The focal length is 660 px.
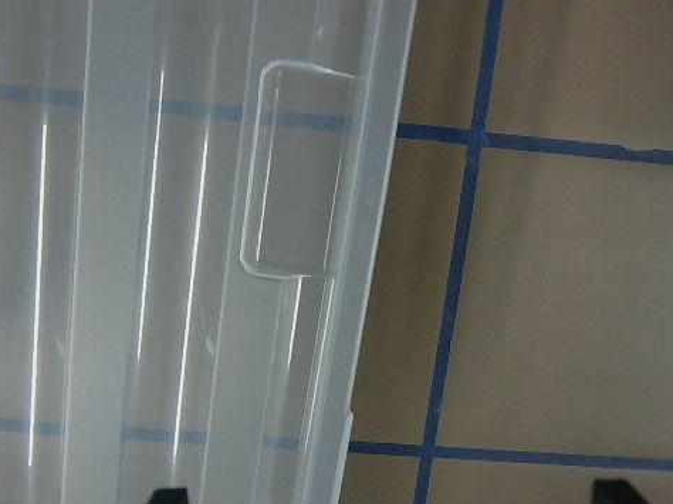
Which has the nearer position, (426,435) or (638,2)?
(638,2)

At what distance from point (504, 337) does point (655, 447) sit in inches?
6.26

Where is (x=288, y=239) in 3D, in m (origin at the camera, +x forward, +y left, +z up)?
(0.458, 0.033, 0.009)

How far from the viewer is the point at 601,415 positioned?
50.4 cm

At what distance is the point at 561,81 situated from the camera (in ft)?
1.45

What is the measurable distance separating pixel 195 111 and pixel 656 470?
448mm

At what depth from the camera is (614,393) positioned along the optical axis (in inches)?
19.70

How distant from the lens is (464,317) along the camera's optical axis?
0.48 metres

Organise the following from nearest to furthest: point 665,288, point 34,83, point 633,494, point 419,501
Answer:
1. point 633,494
2. point 34,83
3. point 665,288
4. point 419,501

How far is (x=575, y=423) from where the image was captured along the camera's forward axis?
505 millimetres

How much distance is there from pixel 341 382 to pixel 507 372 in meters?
0.25

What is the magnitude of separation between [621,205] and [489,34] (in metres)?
0.15

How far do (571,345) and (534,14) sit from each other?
0.781ft

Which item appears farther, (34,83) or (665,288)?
(665,288)

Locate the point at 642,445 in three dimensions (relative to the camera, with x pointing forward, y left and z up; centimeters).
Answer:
(51.2, -24.1, -15.2)

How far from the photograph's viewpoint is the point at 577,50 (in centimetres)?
43.8

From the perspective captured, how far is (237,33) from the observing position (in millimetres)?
427

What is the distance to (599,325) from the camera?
1.596ft

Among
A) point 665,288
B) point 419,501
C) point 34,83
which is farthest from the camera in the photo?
point 419,501

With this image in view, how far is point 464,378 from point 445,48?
0.24m

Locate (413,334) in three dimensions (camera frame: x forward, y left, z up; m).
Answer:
(0.482, -0.057, -0.061)

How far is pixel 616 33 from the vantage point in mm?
437
